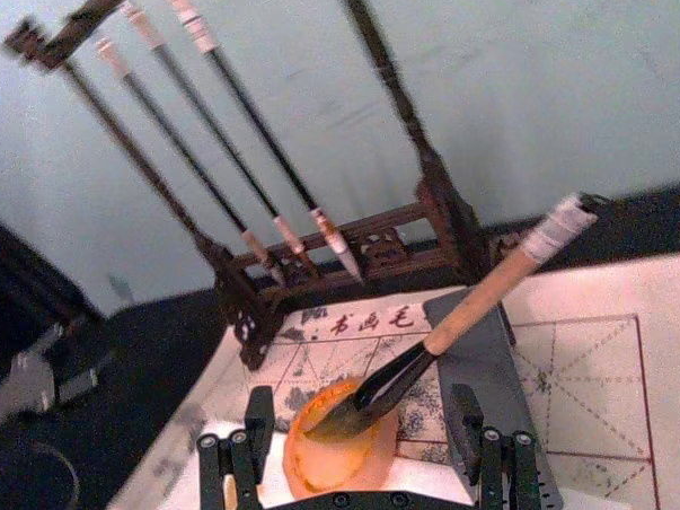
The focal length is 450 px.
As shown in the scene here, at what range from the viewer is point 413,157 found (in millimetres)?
447

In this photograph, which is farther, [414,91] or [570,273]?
[414,91]

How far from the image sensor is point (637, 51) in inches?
12.64

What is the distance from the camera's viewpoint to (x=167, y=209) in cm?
66.0

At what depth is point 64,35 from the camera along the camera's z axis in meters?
0.341

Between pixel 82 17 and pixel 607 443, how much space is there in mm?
442

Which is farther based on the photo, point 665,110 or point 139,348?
point 139,348

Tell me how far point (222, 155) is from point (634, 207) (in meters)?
0.436

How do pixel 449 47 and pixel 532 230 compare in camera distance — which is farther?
pixel 532 230

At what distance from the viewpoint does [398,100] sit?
0.951 feet

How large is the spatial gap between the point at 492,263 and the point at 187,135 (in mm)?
389

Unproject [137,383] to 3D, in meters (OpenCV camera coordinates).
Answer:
(-0.283, 0.179, 0.616)

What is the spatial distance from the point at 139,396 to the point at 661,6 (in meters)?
0.659

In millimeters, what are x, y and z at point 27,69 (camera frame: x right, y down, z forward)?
(-403, -239, 570)

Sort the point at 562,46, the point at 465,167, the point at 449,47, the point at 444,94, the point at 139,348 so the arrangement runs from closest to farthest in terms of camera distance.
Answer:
the point at 562,46 < the point at 449,47 < the point at 444,94 < the point at 465,167 < the point at 139,348

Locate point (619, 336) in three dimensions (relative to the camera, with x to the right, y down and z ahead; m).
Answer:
(0.180, 0.053, 0.283)

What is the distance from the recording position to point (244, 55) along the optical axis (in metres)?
0.443

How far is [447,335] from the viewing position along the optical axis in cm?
24.6

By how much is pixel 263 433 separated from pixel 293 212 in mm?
433

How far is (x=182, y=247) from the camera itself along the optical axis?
2.328 feet

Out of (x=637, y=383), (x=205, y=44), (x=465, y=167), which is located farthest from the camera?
(x=465, y=167)

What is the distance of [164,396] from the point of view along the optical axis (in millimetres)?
542

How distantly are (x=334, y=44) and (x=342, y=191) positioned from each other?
161 millimetres
